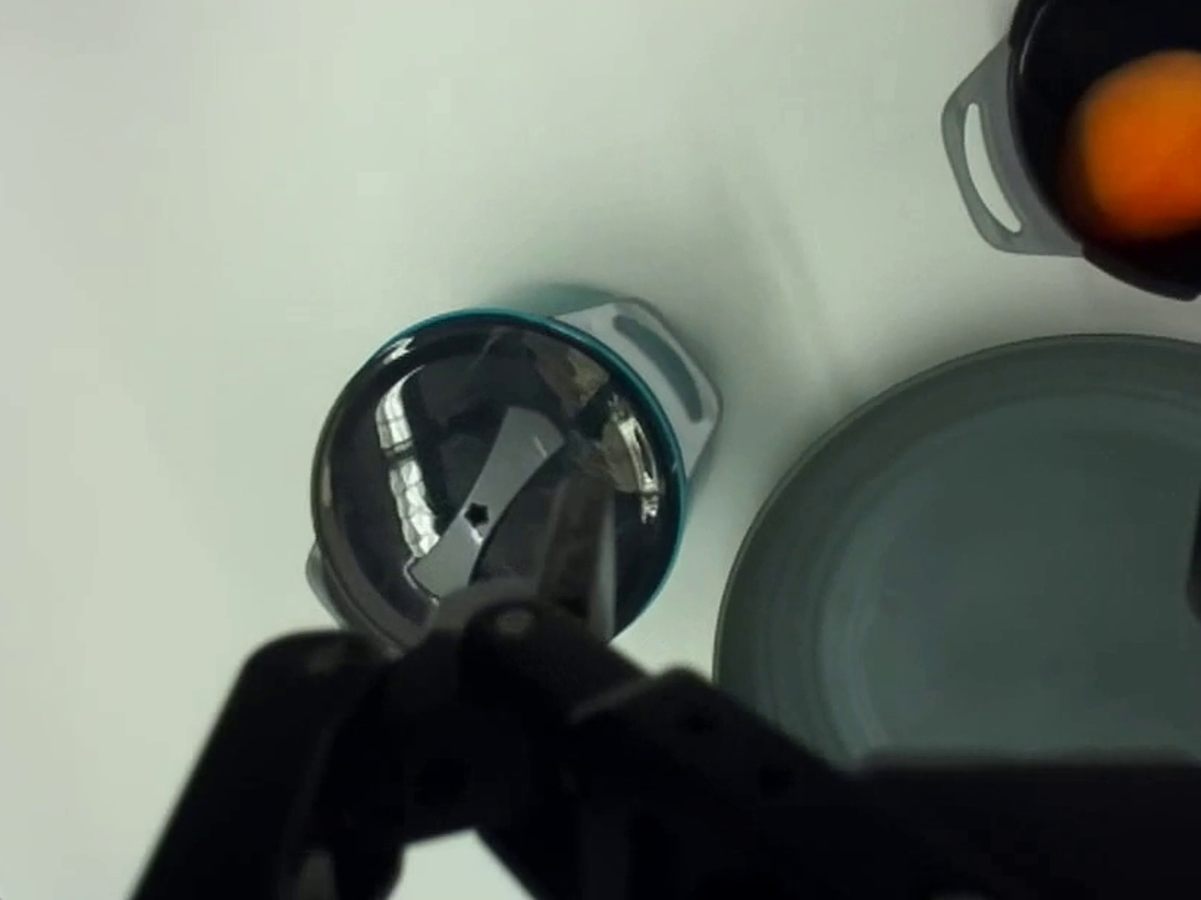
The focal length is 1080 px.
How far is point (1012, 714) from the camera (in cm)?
40.1
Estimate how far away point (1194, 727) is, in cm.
39.0
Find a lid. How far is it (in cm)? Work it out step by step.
Position in the image: (492, 413)
Edge pixels: (312, 488), (676, 460)
Apparent span = √((676 − 312)² + (488 − 460)²) = 365 px
True span ≈ 11.8 cm
Distance from the camera = focal length × true span ÷ apparent span = 1080 × 11.8 ÷ 365 = 34.9 cm
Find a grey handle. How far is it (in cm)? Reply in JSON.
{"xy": [1041, 237], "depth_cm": 30.0}
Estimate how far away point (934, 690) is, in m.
0.402
